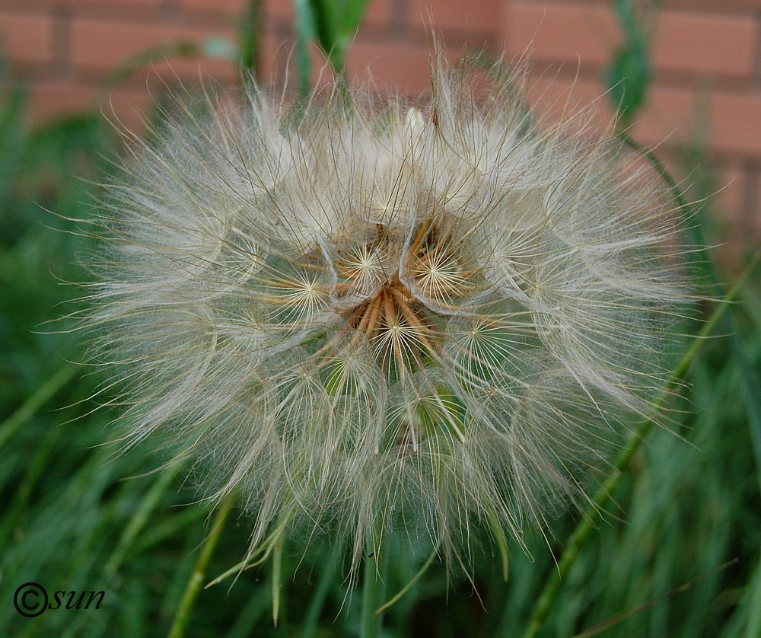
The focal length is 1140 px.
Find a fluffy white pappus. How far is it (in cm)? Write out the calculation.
Position in the image: (385, 304)
Opposite edges: (93, 286), (673, 323)
Size in the image = √((673 − 93)² + (323 − 286)²) = 581 px
Real size ≈ 10.1 cm
Depth = focal length × real size ÷ size in the image = 1140 × 10.1 ÷ 581 = 19.8 cm
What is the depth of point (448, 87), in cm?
19.9
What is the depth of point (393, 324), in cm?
19.3
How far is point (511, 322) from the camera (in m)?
0.198
